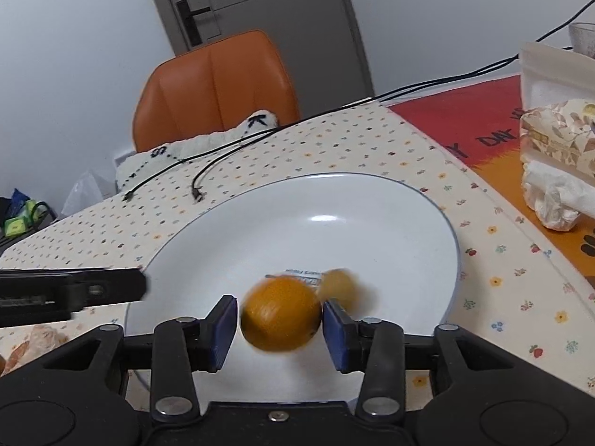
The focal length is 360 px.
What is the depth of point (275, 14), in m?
1.464
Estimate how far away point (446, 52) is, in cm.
95.4
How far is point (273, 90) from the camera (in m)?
0.767
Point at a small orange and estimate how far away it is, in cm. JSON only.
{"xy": [280, 309], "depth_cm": 13.1}
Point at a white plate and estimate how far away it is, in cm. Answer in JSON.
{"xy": [366, 224], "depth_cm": 24.6}
